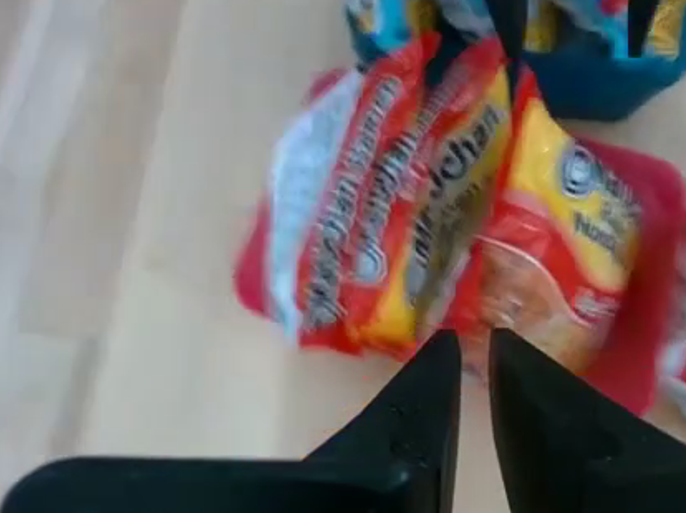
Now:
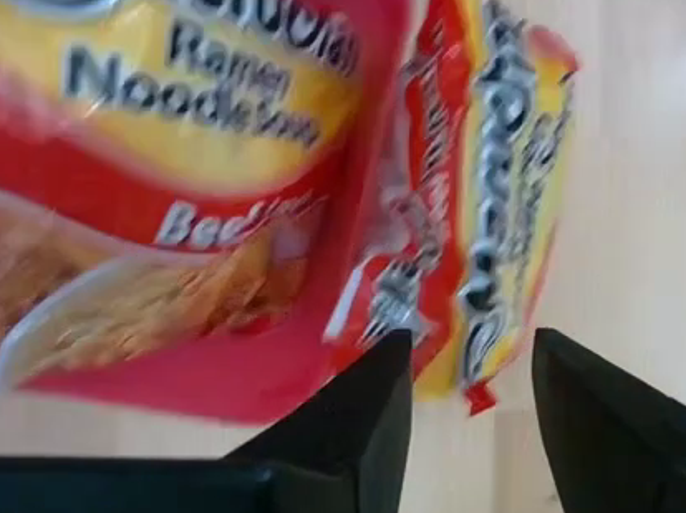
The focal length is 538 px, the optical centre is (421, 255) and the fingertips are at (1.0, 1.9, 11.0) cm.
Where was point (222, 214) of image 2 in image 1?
[599, 300]
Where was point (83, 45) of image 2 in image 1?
[580, 211]
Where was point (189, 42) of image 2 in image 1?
[608, 211]
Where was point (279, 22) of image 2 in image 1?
[629, 204]
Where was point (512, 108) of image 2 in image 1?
out of view
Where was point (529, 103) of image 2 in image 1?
out of view
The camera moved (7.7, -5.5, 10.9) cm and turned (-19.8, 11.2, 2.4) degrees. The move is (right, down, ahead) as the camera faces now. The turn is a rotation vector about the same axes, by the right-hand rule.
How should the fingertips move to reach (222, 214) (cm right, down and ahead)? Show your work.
Match in image 1: (599, 300)
Lens distortion: small
With the camera's turn undone = (599, 300) rotated by (19.8, -11.2, -2.4) degrees = (489, 107)
Disparity in x = 489 − 222 = 267 px
Pixels from centre = 489 − 421 = 68 px
Depth = (focal length × move right − pixels from centre × move ahead) / disparity = (538 × 7.7 − 68 × 10.9) / 267 = (4142.6 − 741.2) / 267 = 3401.4 / 267 = 12.7 cm
Right of the camera = (x − centre x) × depth / focal length = (222 − 421) × 12.7 / 538 = -4.7 cm
Down from the camera = (y − centre y) × depth / focal length = (214 − 255) × 12.7 / 538 = -1.0 cm
From the fingertips = (right, down, depth) − fingertips = (-4.7, -1.0, 12.7) − (1.0, 1.9, 11.0) = (-5.7, -2.9, 1.7) cm
If I closed now, would that point be between the fingertips? no
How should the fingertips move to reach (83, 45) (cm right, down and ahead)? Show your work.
Match in image 1: (580, 211)
Lens distortion: small
With the camera's turn undone = (580, 211) rotated by (19.8, -11.2, -2.4) degrees = (473, 10)
Disparity in x = 473 − 83 = 390 px
Pixels from centre = 473 − 421 = 52 px
Depth = (focal length × move right − pixels from centre × move ahead) / disparity = (538 × 7.7 − 52 × 10.9) / 390 = (4142.6 − 566.8) / 390 = 3575.8 / 390 = 9.2 cm
Right of the camera = (x − centre x) × depth / focal length = (83 − 421) × 9.2 / 538 = -5.8 cm
Down from the camera = (y − centre y) × depth / focal length = (45 − 255) × 9.2 / 538 = -3.6 cm
From the fingertips = (right, down, depth) − fingertips = (-5.8, -3.6, 9.2) − (1.0, 1.9, 11.0) = (-6.8, -5.5, -1.8) cm
If I closed now, would that point be between the fingertips? no
